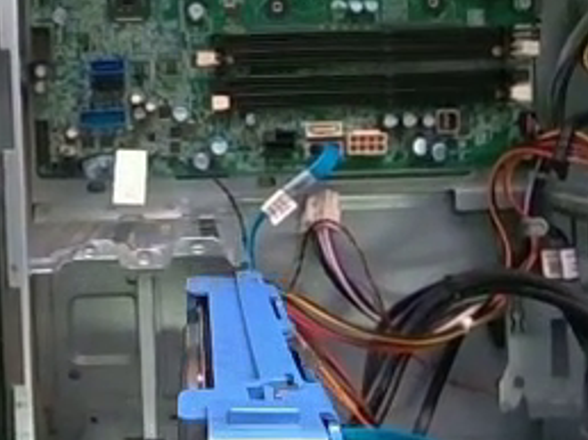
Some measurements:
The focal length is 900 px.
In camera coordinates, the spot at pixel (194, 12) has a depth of 17 inches.
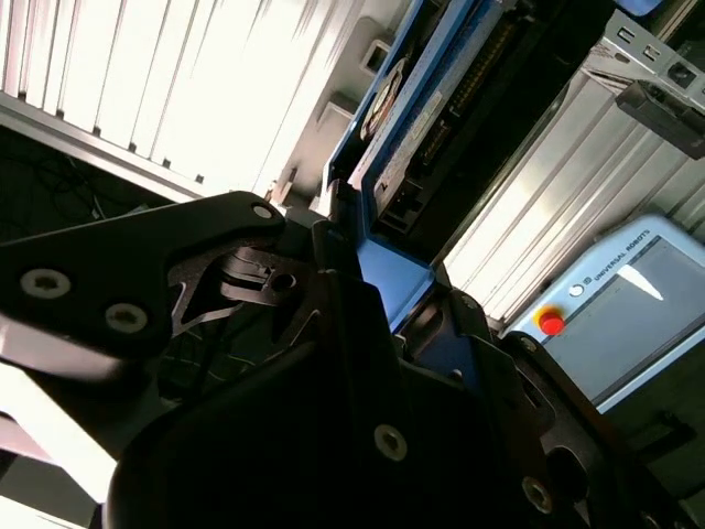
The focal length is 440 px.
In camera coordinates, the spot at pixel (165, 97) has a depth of 18 inches.
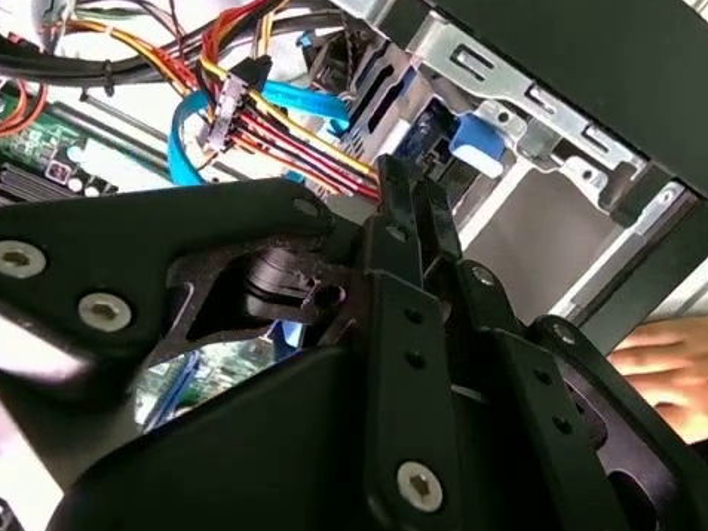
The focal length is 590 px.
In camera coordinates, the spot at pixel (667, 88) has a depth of 6 inches.
